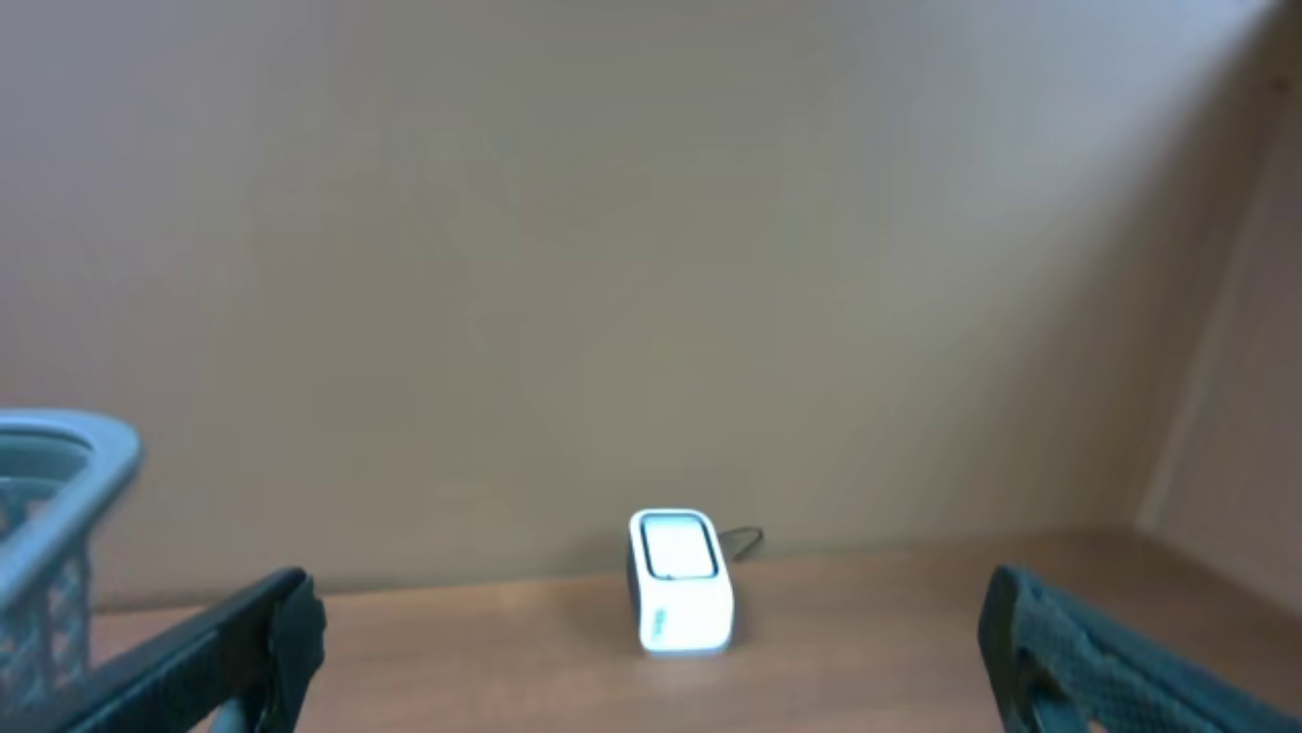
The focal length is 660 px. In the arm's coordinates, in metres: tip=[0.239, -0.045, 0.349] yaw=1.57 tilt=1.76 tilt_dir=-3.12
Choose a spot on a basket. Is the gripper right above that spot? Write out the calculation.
Basket: pixel (70, 450)
Going straight down, the gripper lands: below the picture
Error right in the picture ≈ -0.271 m
Error up in the picture ≈ 0.207 m
Picture right, in the arm's axes = (cos(yaw), sin(yaw)) = (cos(1.57), sin(1.57)) = (0.001, 1.000)
Picture up, in the arm's axes = (-sin(yaw), cos(yaw)) = (-1.000, 0.001)
Move = error right × picture right + error up × picture up = -0.271 × (0.001, 1.000) + 0.207 × (-1.000, 0.001) = (-0.207, -0.271) m
New position = tip + move = (0.239, -0.045) + (-0.207, -0.271) = (0.032, -0.316) m
Distance to move = √((-0.207)² + (-0.271)²) = 0.341 m
Lined up (within 0.02 m)? 0.341 ≥ 0.02, so no
